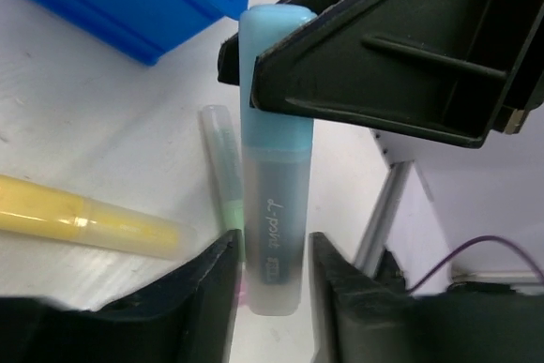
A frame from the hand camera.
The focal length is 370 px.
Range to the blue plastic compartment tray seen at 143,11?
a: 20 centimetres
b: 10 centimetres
a
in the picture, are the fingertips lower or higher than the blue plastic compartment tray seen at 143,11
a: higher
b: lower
b
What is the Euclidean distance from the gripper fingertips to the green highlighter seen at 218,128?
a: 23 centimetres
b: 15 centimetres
b
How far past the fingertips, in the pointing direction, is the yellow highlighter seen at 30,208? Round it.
2 centimetres
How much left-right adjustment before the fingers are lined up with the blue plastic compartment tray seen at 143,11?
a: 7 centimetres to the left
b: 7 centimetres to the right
a
